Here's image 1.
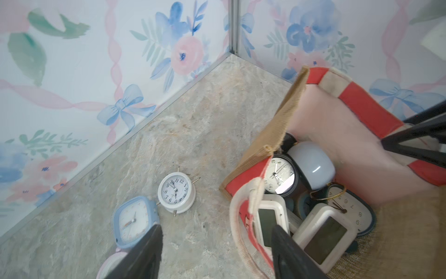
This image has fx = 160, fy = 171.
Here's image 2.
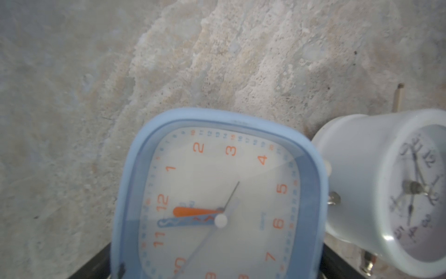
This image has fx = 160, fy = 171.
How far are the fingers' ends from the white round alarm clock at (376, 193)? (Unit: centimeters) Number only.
8.0
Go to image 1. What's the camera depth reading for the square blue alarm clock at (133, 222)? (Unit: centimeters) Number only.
35.3
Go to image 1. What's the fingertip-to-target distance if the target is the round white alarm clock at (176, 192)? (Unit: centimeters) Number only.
30.3
